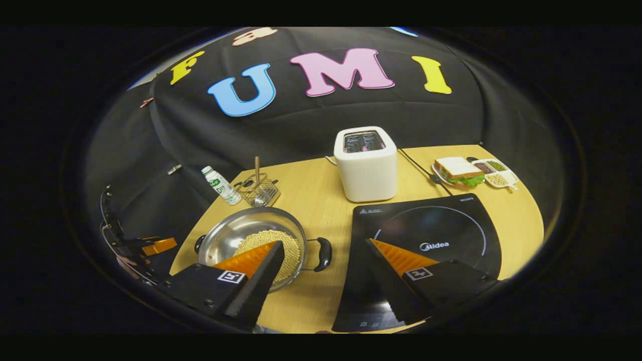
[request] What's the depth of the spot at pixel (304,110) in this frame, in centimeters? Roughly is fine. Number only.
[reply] 52
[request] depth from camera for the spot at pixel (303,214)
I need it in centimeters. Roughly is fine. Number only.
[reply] 40
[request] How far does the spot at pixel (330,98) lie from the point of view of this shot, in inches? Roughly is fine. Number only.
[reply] 18
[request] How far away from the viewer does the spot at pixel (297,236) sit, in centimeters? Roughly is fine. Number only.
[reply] 30
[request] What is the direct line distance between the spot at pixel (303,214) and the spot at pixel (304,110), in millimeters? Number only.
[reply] 456
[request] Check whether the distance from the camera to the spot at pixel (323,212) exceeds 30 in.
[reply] No
